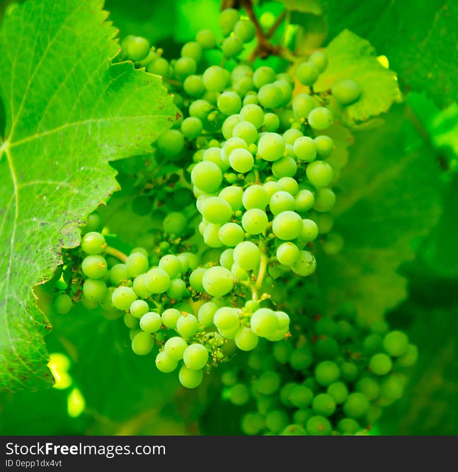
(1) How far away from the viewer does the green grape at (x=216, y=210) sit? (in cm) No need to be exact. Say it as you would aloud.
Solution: Thirty-one centimetres.
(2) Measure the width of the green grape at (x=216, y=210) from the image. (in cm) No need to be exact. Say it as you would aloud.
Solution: One centimetre.
